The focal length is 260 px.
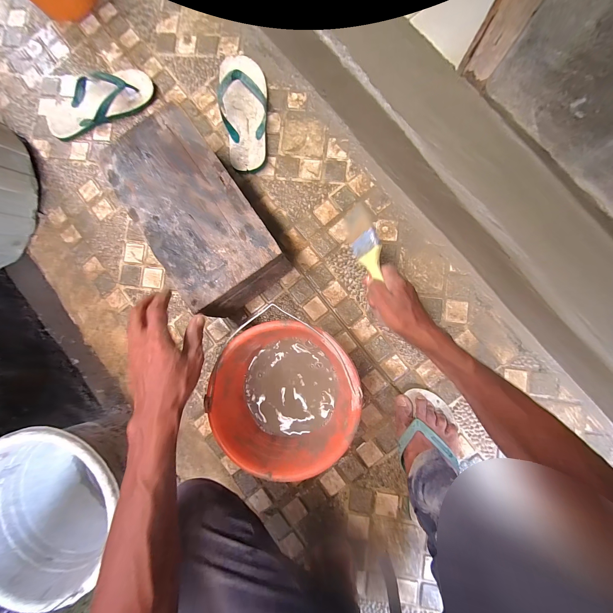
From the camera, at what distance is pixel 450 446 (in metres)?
0.498

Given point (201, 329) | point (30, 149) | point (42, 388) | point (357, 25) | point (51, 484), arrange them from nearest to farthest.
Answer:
1. point (201, 329)
2. point (357, 25)
3. point (51, 484)
4. point (30, 149)
5. point (42, 388)

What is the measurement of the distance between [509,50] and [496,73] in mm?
31

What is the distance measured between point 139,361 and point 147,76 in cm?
68.4

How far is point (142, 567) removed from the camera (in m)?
0.255

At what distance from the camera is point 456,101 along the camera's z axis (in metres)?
0.442

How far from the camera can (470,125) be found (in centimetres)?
43.7

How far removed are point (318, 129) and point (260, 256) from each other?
1.180 ft

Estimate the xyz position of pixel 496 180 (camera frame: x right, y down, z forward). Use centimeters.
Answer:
(31.8, -21.1, 43.9)

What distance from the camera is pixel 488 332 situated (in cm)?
53.9

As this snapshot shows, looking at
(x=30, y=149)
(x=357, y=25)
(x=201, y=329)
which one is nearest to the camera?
(x=201, y=329)

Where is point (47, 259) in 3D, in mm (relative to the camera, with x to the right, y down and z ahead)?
(-605, -110, 614)

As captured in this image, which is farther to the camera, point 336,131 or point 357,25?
point 336,131

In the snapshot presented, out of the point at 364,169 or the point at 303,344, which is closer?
the point at 303,344

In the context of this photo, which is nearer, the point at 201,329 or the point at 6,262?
the point at 201,329

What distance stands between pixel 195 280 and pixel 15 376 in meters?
0.609

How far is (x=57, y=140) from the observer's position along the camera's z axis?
61.6 cm

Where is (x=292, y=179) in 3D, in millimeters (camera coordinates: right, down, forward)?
(-31, -284, 586)

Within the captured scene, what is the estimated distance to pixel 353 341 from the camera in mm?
558

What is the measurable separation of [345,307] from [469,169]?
1.079 ft

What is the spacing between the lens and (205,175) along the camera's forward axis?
0.451 m

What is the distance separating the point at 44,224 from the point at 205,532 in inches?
29.01

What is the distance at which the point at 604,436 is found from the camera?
0.502m
